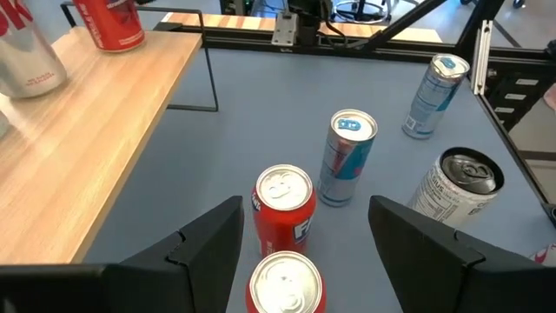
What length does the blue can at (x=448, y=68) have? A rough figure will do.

about 142 mm

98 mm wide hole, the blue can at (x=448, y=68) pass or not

yes

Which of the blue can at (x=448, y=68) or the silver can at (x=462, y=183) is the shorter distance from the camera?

the silver can

